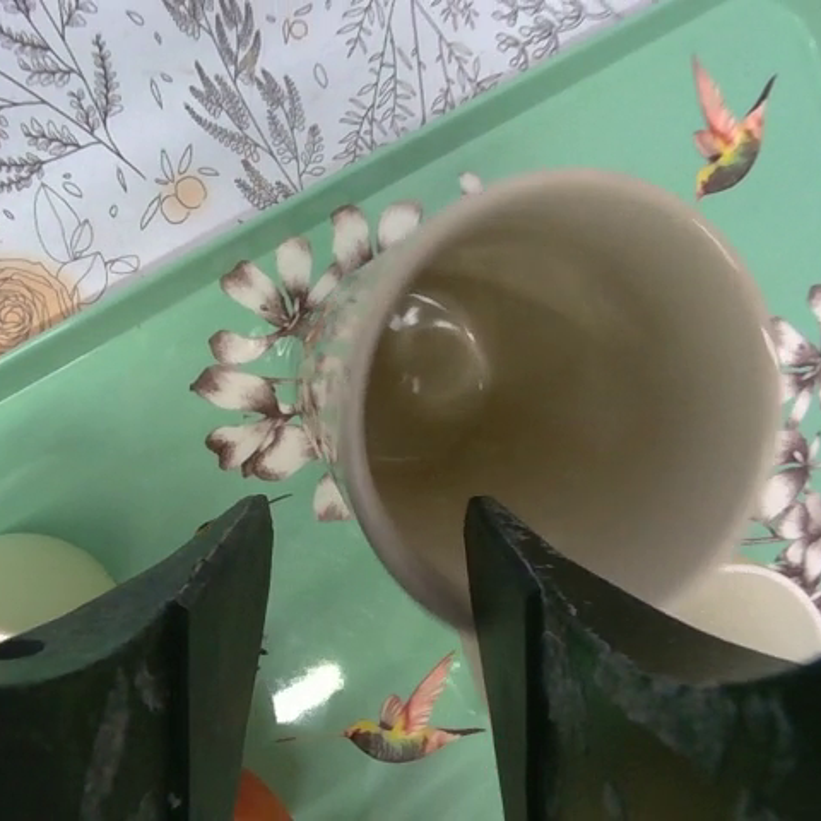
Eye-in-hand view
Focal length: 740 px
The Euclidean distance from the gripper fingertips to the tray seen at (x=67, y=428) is fourteen centimetres.
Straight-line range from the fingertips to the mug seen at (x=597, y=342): nine centimetres.
